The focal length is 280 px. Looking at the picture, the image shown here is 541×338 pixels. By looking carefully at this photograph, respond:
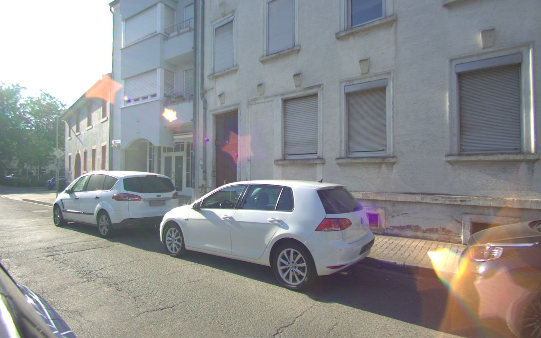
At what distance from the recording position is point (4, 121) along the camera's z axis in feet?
145

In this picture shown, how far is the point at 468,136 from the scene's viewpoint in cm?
575

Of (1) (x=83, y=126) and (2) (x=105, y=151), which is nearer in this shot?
(2) (x=105, y=151)

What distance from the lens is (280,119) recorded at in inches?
332

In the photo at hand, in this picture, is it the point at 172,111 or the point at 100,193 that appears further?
the point at 172,111

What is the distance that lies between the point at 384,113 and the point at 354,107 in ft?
2.51

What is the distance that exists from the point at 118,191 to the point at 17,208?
31.2 feet

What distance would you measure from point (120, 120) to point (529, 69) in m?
14.3

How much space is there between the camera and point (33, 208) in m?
13.0

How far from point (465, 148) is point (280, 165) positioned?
4.52 meters

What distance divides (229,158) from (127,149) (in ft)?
28.6

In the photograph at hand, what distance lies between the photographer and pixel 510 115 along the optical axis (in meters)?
5.34

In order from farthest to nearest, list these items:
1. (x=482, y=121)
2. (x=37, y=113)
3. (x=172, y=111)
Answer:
(x=37, y=113), (x=172, y=111), (x=482, y=121)

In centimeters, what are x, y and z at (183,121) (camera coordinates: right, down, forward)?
(-333, -183, 1131)

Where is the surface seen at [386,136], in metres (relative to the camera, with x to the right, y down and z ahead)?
(2.87, -0.73, 6.71)

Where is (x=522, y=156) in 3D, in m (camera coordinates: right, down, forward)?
(4.67, -0.21, 5.13)

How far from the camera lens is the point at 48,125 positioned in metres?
51.0

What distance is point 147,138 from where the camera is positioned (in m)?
13.5

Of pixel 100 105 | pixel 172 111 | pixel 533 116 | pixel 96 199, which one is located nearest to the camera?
pixel 533 116

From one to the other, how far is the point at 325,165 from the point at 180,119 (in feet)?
21.6

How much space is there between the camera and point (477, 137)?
566 cm

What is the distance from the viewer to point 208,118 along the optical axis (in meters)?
10.3

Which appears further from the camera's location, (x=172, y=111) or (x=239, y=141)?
(x=172, y=111)
